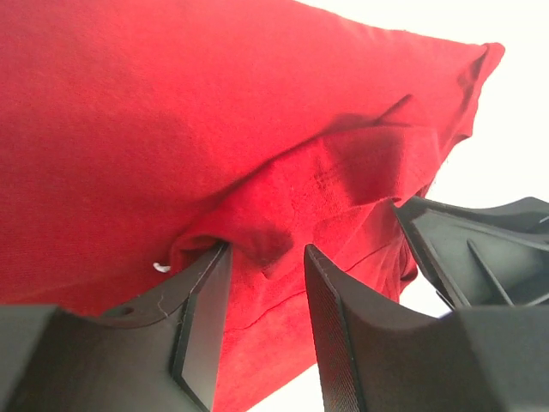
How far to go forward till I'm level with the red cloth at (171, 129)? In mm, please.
9 mm
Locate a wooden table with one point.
I can't find the wooden table in this picture.
